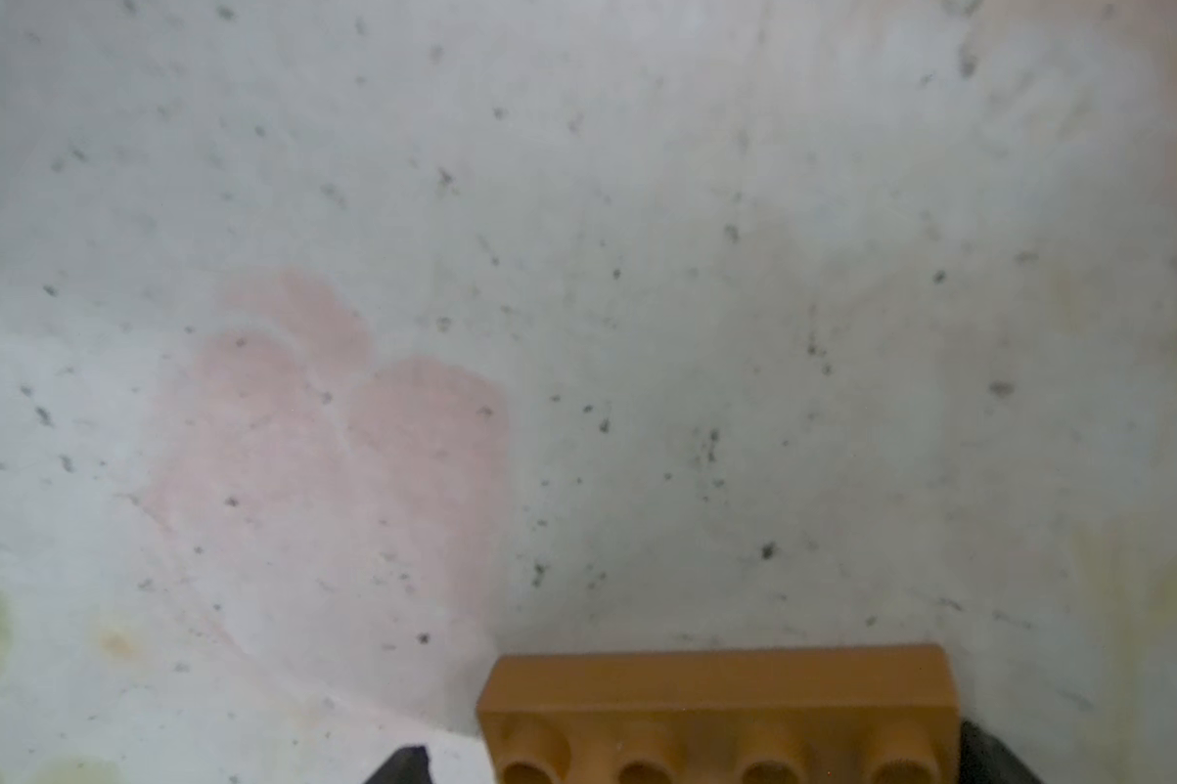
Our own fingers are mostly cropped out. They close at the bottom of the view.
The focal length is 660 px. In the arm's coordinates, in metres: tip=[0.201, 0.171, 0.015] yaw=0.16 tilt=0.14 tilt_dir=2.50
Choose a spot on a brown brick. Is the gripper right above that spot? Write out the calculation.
Brown brick: at (720, 776)
Where the gripper would land: (689, 780)
Error right in the picture ≈ 0.005 m
Error up in the picture ≈ 0.003 m
Picture right, in the arm's axes = (cos(yaw), sin(yaw)) = (cos(0.16), sin(0.16)) = (0.987, 0.159)
Picture up, in the arm's axes = (-sin(yaw), cos(yaw)) = (-0.159, 0.987)
Move = error right × picture right + error up × picture up = 0.005 × (0.987, 0.159) + 0.003 × (-0.159, 0.987) = (0.004, 0.004) m
Target = tip + move = (0.201, 0.171) + (0.004, 0.004) = (0.205, 0.175) m
Length of the move = √(0.004² + 0.004²) = 0.006 m
Lined up (within 0.02 m)? 0.006 < 0.02, so yes
